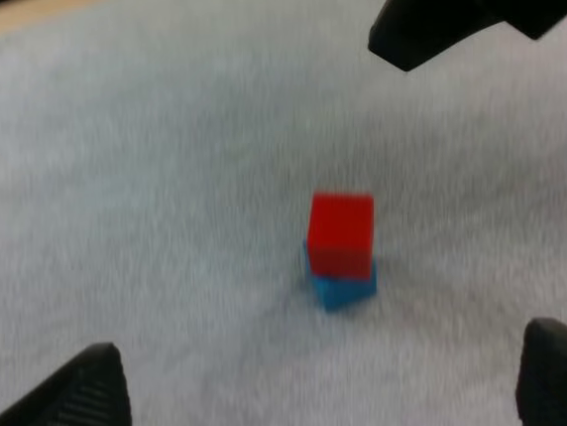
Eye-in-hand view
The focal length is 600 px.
Range to the point at <563, 204> (cm)? Just the number.
41

Depth reading at the point at <280, 232> (cm)? Just the number.
41

Tell me which of the point at <146, 102> and the point at <99, 268> is more distant from the lens.
point at <146, 102>

What's the camera's distance to the point at <35, 192> (cm)? Just the number.
45

